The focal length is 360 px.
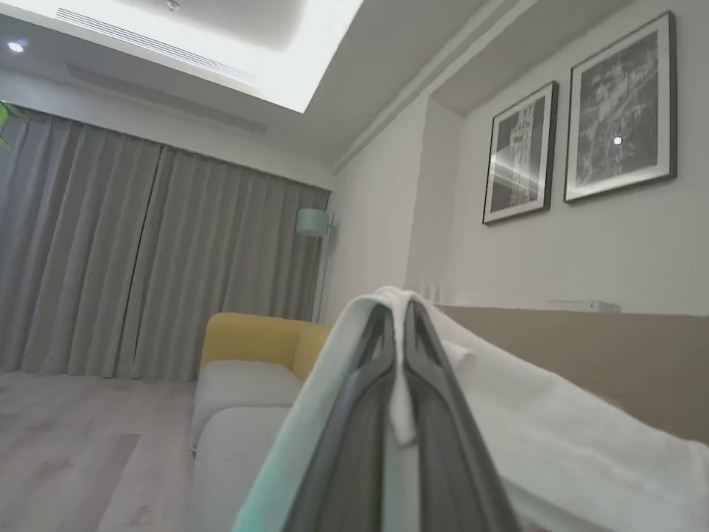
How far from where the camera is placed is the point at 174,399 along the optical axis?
268.8 centimetres

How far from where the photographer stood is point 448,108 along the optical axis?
7.412 feet

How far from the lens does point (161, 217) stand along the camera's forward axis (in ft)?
11.097

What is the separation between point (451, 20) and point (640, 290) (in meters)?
1.731

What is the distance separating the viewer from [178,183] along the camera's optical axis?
11.313 feet

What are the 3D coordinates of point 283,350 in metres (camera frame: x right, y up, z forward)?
(-0.525, -0.641, 2.786)

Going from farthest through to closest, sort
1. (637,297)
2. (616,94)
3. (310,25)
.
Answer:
(310,25)
(616,94)
(637,297)

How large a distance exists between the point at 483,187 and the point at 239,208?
2440 mm

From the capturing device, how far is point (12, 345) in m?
2.905

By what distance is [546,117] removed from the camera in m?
1.606

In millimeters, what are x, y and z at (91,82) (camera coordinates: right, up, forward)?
(-2174, 1523, 3237)

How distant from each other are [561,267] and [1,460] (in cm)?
242.3

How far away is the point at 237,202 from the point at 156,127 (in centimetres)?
90.6

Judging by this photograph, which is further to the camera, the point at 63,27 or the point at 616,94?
the point at 63,27

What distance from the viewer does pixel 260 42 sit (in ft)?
8.312

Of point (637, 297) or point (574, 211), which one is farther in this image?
point (574, 211)

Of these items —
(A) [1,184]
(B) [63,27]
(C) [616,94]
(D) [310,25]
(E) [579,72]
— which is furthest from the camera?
(A) [1,184]

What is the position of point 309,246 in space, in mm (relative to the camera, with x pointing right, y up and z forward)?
(-454, 196, 3825)

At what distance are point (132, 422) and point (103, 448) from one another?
410 mm

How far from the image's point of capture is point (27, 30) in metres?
2.735

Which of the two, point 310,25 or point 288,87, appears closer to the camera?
point 310,25

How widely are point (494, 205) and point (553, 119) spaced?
46.6cm

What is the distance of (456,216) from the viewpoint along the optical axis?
216.1 cm
